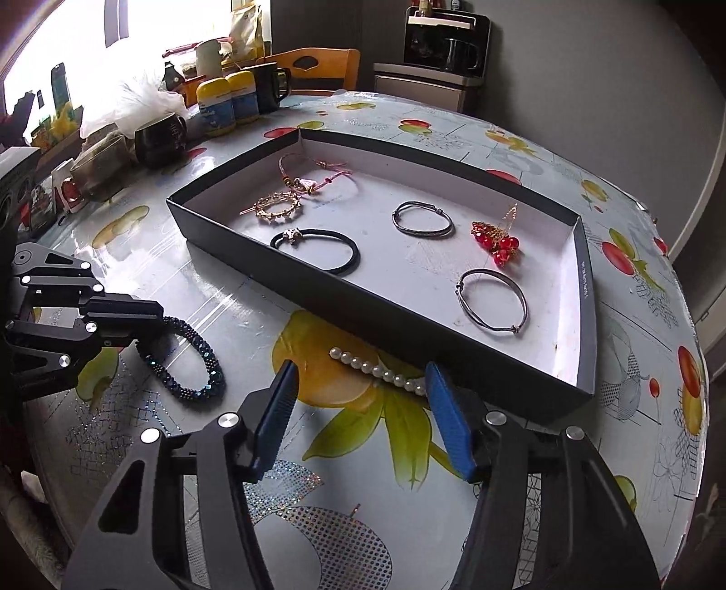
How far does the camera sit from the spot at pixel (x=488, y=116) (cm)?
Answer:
102.7 centimeters
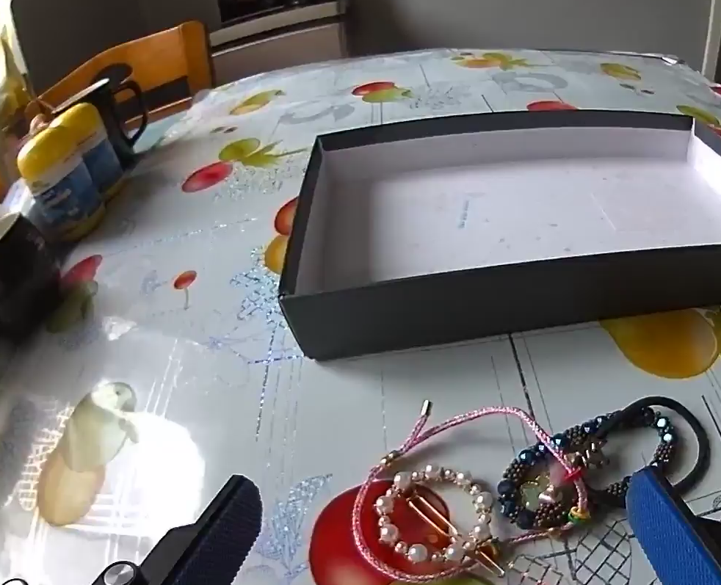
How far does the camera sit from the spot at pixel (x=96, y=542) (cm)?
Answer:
15.4 centimeters
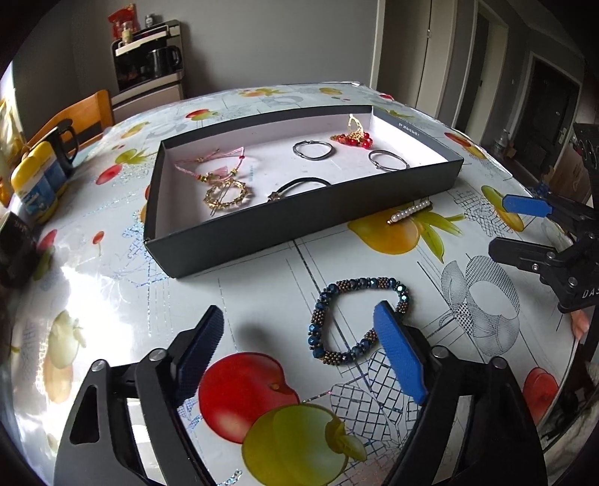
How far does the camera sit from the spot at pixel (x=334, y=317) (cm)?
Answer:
12.9 centimeters
